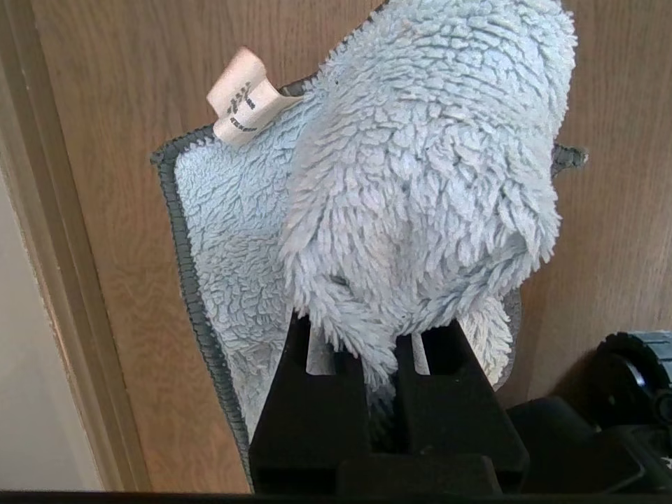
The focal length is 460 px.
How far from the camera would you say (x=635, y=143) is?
0.454 metres

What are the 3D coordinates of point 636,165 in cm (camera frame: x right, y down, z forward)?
(29.9, -8.6, 46.2)

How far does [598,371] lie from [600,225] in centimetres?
16.4

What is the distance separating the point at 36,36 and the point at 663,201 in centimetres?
62.1

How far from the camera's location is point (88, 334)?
18.61 inches

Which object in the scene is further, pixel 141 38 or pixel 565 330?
pixel 565 330

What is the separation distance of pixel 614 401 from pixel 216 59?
0.521 m

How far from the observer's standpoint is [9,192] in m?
0.377

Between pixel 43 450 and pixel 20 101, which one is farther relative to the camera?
pixel 43 450

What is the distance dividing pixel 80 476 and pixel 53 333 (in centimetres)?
17.0

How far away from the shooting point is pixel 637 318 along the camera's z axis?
53.2 centimetres

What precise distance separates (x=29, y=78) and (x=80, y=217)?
0.136 metres

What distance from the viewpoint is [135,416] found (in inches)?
22.53

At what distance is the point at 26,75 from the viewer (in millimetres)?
382

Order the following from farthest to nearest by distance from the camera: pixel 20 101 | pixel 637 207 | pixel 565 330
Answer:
pixel 565 330 → pixel 637 207 → pixel 20 101

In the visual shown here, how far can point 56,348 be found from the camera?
0.442 metres

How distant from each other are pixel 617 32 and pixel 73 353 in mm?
599

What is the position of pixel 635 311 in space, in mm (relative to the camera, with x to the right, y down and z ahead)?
(342, 68, 529)

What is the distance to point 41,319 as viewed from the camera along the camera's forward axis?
421mm

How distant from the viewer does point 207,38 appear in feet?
1.329

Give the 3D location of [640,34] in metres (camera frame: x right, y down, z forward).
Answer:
(0.270, -0.193, 0.415)

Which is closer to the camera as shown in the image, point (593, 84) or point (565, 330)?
point (593, 84)

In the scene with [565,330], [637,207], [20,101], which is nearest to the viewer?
[20,101]
